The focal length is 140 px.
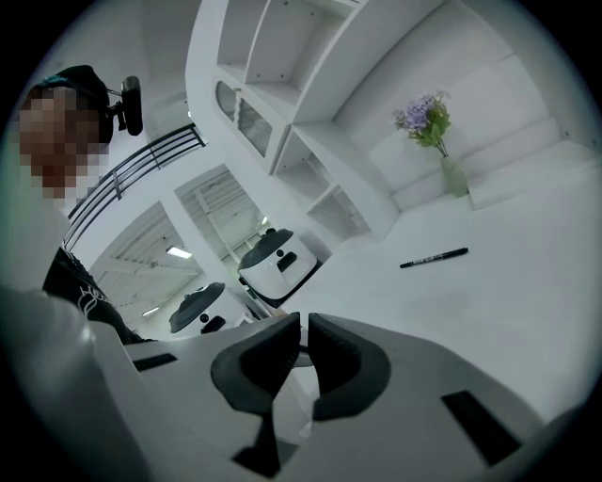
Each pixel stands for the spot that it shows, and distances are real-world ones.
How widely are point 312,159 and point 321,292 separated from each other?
69.4cm

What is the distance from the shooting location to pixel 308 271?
1075mm

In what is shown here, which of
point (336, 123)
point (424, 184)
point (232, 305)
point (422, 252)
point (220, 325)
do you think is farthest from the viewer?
point (232, 305)

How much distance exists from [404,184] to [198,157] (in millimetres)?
2411

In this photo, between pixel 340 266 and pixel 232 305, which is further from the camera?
pixel 232 305

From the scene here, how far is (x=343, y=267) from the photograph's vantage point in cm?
51.5

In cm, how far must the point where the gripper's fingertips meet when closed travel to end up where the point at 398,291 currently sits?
24.4

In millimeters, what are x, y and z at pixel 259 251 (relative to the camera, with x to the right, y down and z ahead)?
(-316, 67, 1006)

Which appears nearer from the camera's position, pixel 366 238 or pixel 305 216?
pixel 366 238

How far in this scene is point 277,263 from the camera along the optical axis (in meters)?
0.995

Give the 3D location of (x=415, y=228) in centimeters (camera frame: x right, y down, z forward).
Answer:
(35.7, -4.6, 38.0)

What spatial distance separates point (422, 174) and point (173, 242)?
13.251 ft

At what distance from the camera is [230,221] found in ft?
12.195

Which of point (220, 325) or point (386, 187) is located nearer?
point (386, 187)

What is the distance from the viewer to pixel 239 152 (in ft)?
4.314

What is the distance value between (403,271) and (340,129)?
627 mm

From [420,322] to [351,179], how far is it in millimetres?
464

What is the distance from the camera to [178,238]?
8.612ft

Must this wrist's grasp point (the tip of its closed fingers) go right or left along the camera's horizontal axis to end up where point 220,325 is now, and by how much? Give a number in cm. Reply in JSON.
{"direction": "left", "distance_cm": 52.0}

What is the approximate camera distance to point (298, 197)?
70.1 centimetres

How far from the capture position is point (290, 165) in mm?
678

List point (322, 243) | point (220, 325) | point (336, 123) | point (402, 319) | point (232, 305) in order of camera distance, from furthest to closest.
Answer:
point (322, 243)
point (232, 305)
point (220, 325)
point (336, 123)
point (402, 319)

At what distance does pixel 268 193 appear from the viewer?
1.415 m

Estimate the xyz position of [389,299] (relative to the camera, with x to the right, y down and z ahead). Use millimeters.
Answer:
(171, 112, 242)

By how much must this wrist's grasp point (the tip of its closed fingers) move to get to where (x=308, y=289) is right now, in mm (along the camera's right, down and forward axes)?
(33, 138, 454)

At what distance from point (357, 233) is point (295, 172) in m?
0.465

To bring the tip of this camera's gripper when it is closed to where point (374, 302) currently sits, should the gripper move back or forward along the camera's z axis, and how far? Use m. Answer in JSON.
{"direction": "forward", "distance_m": 0.159}
